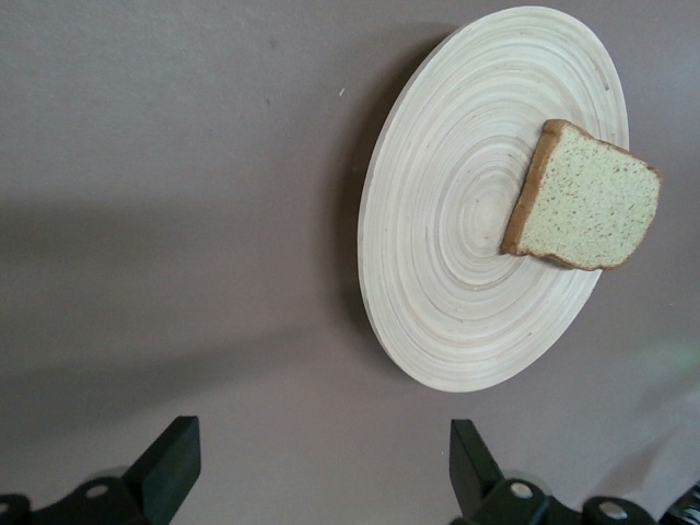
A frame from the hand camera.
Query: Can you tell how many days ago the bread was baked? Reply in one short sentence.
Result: No, I can't tell from the photo when the bread was baked.
Query: Point (571, 433) farther than the plate seen at (439, 272) by (m)?
Result: The camera's distance to point (571, 433) is greater than its distance to the plate seen at (439, 272) by 0.237 metres.
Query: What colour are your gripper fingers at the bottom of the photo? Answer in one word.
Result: Black
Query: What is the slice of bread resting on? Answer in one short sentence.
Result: The slice of bread is resting on a round plate with a pattern of rings.
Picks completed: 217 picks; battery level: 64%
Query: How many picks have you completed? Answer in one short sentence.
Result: I have completed 217 picks.
Query: What's the camera depth reading for point (298, 70) (m)?
Result: The estimated depth of point (298, 70) from the camera is 0.254 metres.
Query: What's the 3D distance the plate seen at (439, 272) to point (516, 434) (m)?
Result: The distance separating the plate seen at (439, 272) and point (516, 434) is roughly 0.284 metres.
Query: How much is the distance from point (333, 235) to point (571, 433) (m)?
Result: The vector from point (333, 235) to point (571, 433) has a length of 0.488 metres.
